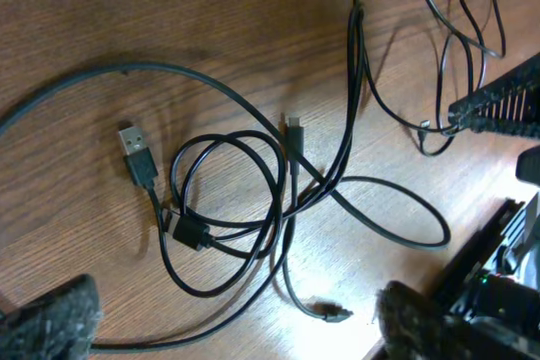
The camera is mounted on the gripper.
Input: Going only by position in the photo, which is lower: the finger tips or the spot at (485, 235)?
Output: the finger tips
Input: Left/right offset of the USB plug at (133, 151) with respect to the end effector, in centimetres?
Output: 5.7 to the left
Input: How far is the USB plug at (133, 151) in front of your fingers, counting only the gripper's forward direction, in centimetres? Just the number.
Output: 8.4
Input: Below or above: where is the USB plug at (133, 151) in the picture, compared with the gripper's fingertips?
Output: above
